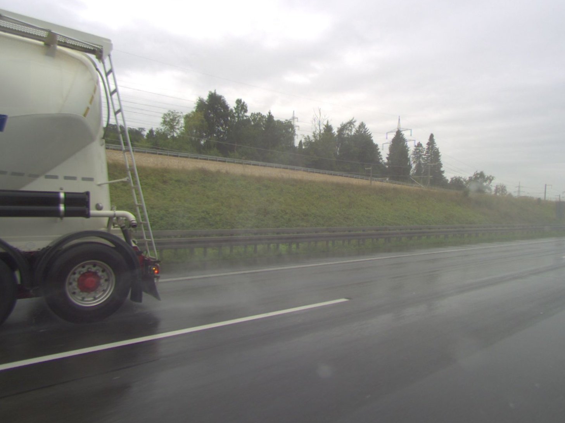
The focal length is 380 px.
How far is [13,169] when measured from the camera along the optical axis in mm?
4878

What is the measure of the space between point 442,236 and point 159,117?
19.5 m

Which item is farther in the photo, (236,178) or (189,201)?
(236,178)

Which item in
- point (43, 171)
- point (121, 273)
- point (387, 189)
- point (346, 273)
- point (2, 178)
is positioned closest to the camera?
point (2, 178)

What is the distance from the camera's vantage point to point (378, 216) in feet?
78.4

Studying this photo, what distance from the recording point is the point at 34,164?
5.01m

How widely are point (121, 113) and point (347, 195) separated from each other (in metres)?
21.5

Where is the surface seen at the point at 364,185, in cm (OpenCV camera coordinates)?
(646, -192, 3002)

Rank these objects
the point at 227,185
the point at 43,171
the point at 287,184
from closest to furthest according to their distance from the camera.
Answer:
the point at 43,171
the point at 227,185
the point at 287,184

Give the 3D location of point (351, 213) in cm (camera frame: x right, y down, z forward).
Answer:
(419, 13, 2313)

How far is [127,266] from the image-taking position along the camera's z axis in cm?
564

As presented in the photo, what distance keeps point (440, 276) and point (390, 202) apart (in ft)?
65.4

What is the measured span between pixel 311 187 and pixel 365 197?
14.6ft

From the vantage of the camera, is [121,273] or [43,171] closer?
[43,171]

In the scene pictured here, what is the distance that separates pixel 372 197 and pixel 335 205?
5.33 metres

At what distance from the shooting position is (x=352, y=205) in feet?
81.1

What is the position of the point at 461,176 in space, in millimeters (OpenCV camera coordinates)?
(924, -174, 1944)

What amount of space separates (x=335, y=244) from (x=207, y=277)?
29.0ft

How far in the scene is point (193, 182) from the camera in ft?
65.4

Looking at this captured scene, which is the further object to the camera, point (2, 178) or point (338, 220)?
point (338, 220)

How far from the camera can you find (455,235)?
75.0 feet

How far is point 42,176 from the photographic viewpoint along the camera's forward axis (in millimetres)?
5116

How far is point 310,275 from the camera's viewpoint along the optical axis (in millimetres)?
8958
